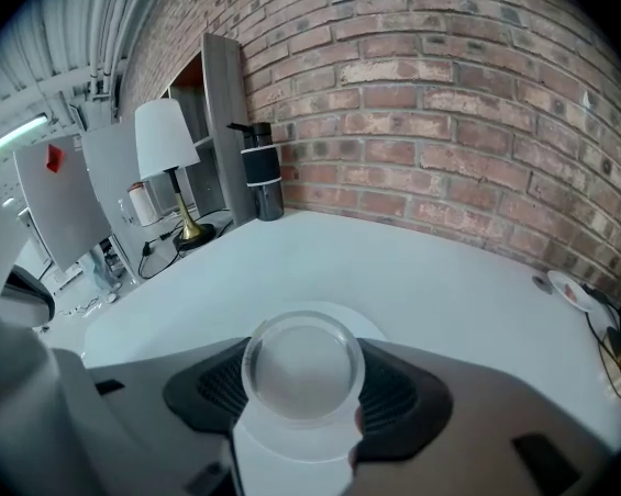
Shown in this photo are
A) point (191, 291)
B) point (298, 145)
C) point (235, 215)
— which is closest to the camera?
point (191, 291)

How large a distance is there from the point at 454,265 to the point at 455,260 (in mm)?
18

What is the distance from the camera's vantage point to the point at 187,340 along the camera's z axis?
0.499 ft

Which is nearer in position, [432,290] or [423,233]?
[432,290]

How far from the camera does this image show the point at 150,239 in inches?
18.46

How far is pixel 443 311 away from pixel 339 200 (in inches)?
13.30

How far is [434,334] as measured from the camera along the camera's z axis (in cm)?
14.8

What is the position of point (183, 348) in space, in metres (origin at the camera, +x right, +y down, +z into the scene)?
(-0.149, 0.116, 0.143)

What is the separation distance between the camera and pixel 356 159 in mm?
350

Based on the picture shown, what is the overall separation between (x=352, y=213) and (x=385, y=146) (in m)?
0.176

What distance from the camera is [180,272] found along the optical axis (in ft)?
0.873

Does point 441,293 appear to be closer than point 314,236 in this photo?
Yes

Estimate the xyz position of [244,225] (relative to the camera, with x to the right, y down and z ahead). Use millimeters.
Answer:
(-178, -63, 429)

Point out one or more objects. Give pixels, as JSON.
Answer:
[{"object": "cup", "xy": [302, 364]}, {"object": "dish", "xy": [288, 447]}]

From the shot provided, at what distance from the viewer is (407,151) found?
288 mm

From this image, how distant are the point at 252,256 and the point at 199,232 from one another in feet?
0.769

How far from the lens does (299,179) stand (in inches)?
17.90

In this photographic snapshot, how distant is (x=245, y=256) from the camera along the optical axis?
11.89 inches
